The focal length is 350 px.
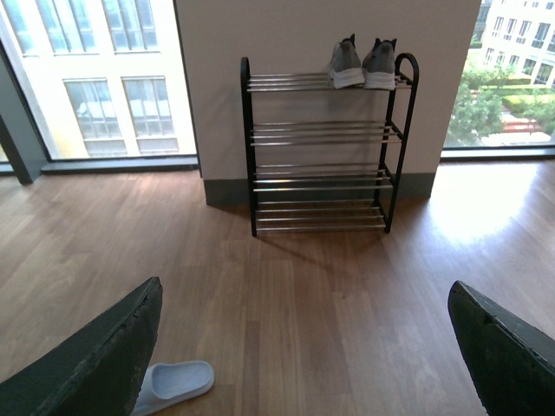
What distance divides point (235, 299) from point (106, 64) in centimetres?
119.5

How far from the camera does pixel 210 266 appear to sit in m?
1.027

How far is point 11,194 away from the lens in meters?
1.420

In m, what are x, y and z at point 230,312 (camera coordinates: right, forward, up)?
(-0.122, 0.882, -0.257)

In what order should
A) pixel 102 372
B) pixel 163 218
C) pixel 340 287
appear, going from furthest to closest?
pixel 163 218 > pixel 340 287 > pixel 102 372

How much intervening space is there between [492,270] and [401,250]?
25.5 centimetres

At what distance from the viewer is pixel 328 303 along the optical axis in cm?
90.2

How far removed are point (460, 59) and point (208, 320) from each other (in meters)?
1.096

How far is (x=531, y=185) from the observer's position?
1.427 metres

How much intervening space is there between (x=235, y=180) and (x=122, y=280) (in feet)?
1.696

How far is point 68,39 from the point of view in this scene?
55.14 inches

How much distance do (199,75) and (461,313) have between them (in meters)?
1.116

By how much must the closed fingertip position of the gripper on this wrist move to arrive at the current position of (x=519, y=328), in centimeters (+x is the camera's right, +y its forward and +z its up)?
(4.7, -2.3, -0.4)

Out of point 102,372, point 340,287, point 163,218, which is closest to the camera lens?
point 102,372

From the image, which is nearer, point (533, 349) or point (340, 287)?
point (533, 349)

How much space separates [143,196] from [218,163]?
0.383 metres

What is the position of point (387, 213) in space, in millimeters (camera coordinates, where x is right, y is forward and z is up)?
(396, 1249, -5)

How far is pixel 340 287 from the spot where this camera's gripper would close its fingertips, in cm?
88.2

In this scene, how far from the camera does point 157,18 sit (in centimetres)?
137.0

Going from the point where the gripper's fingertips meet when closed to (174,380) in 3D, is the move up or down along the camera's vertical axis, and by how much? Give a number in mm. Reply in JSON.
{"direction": "down", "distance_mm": 324}

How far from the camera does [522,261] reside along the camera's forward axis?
1.029 meters

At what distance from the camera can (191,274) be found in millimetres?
999

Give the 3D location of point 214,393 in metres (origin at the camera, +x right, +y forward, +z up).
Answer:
(-0.132, 0.715, -0.378)

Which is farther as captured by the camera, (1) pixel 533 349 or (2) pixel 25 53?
(2) pixel 25 53

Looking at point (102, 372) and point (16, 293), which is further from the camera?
point (16, 293)

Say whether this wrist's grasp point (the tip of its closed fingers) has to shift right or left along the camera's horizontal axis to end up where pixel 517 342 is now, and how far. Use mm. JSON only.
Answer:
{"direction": "right", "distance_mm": 44}

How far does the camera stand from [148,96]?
5.090 feet
